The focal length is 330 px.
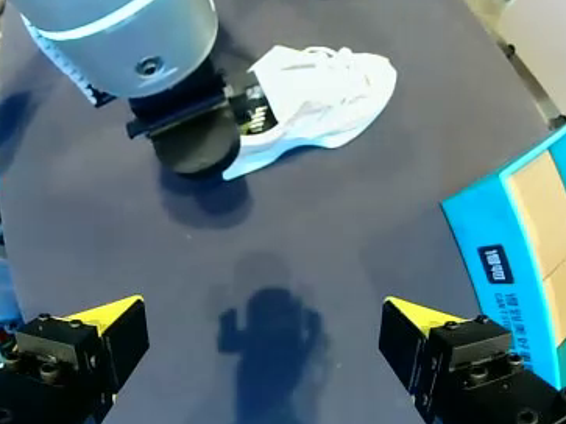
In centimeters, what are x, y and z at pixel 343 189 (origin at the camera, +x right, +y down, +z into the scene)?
(8.2, -3.0, 43.4)

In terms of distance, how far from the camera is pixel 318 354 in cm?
39.5

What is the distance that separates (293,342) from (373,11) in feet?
1.812

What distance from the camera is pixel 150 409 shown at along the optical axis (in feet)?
1.198

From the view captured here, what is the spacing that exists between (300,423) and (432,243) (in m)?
0.305

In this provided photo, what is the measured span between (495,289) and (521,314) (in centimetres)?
5.5

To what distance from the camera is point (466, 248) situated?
0.411m

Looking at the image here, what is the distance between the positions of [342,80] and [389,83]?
8.3cm

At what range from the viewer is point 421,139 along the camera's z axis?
455mm

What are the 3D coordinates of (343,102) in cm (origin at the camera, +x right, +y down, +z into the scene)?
(7.5, -13.2, 37.9)

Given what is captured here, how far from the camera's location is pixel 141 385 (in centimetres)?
37.0

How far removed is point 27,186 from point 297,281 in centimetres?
43.8

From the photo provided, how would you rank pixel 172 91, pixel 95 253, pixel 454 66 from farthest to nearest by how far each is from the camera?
pixel 454 66, pixel 95 253, pixel 172 91

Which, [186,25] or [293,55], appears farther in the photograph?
[293,55]

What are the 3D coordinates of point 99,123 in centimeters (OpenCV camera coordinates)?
(-27.8, -13.0, 42.9)

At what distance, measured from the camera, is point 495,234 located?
0.340 meters

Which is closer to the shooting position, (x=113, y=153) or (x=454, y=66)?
(x=113, y=153)

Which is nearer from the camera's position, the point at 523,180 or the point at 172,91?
the point at 172,91

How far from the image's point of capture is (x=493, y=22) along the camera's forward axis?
1491mm

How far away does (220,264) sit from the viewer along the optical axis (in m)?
0.408

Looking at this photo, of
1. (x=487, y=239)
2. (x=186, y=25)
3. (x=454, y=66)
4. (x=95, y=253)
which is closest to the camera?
(x=186, y=25)

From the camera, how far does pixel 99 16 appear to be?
10.9 cm

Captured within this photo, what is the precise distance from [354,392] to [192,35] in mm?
437
